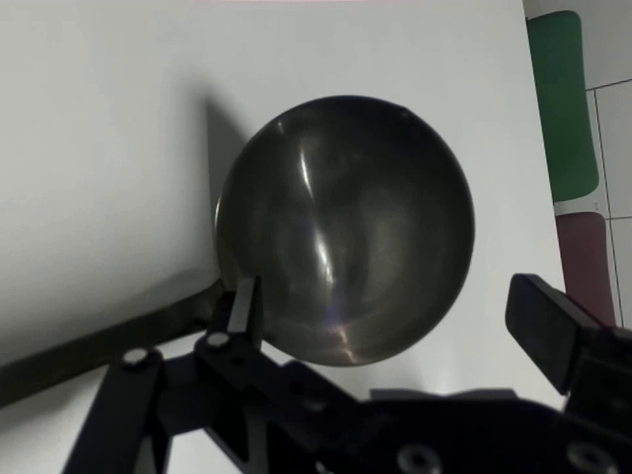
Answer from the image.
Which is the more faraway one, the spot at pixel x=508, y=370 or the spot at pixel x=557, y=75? the spot at pixel x=557, y=75
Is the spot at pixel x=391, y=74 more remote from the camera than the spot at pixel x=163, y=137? yep
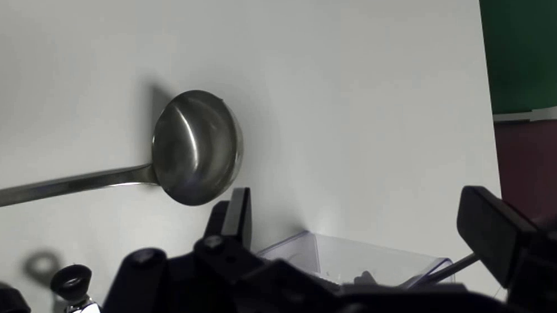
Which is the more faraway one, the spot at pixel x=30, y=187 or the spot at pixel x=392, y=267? the spot at pixel x=392, y=267
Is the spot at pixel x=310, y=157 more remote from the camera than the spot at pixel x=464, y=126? nope
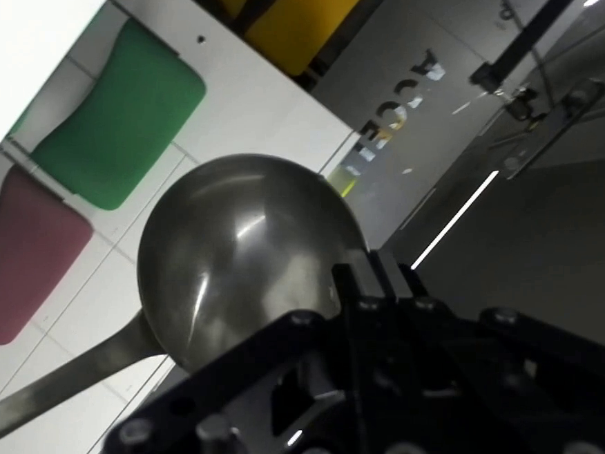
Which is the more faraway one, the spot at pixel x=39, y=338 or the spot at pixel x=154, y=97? the spot at pixel x=39, y=338
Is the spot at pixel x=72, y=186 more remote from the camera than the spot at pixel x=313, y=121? nope
